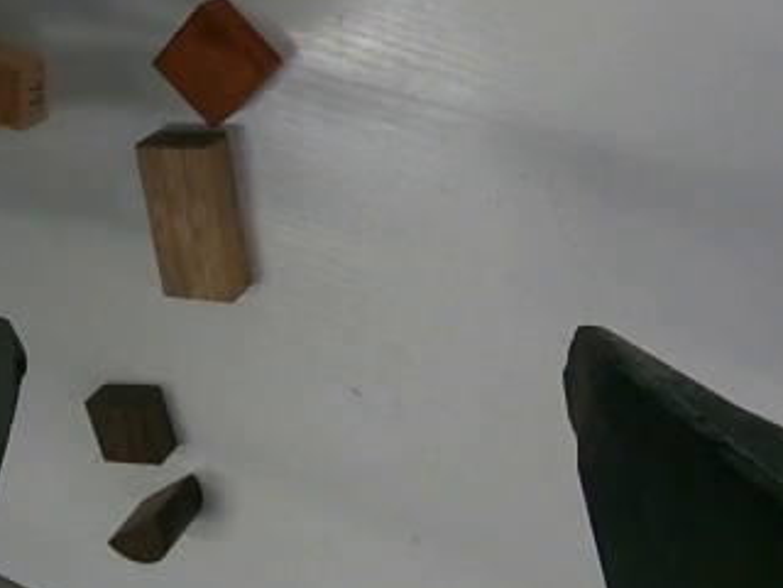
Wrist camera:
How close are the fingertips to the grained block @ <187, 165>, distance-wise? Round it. ~0.19 meters
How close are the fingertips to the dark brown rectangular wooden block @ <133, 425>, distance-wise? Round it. ~0.26 meters
